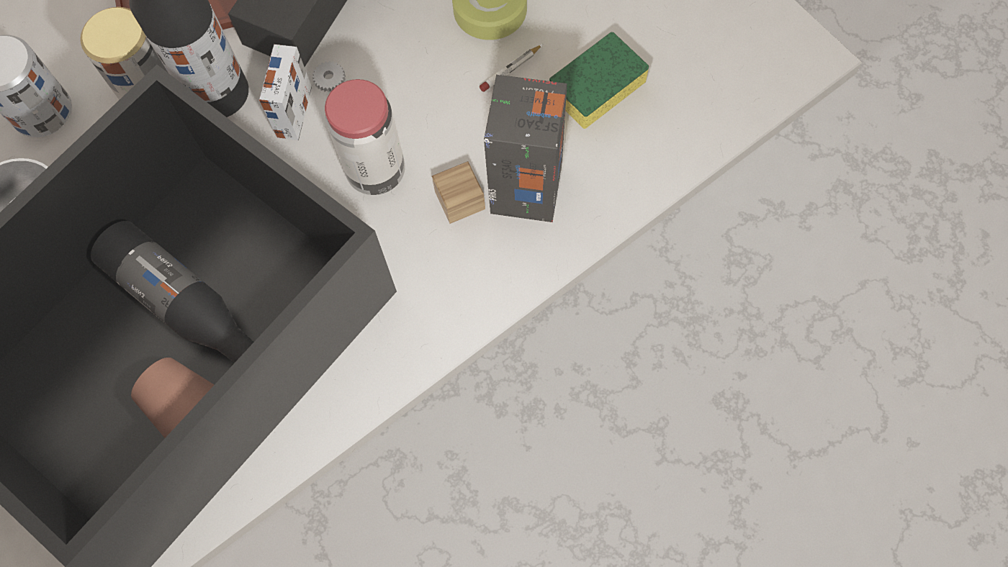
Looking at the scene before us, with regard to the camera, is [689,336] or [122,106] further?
[689,336]

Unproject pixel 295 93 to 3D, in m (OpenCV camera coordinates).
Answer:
(-0.239, -0.218, 1.161)

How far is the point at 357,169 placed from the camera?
3.628 feet

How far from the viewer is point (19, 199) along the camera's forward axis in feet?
3.245

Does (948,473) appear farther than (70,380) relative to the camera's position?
Yes

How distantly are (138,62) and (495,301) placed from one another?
48.2cm

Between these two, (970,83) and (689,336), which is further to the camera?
(970,83)

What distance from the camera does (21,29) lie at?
4.141 ft

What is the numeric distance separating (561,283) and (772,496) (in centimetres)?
78.8

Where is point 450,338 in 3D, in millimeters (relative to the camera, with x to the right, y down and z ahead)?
(-59, 60, 1106)

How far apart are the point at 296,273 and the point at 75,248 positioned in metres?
0.235

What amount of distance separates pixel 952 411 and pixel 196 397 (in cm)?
131.7

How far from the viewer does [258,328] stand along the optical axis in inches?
43.81

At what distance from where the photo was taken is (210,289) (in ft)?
3.559

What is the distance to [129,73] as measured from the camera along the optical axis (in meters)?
1.142

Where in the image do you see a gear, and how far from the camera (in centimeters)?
(326, 70), 122.2 centimeters

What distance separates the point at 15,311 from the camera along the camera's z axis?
1076mm

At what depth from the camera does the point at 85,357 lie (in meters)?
1.106
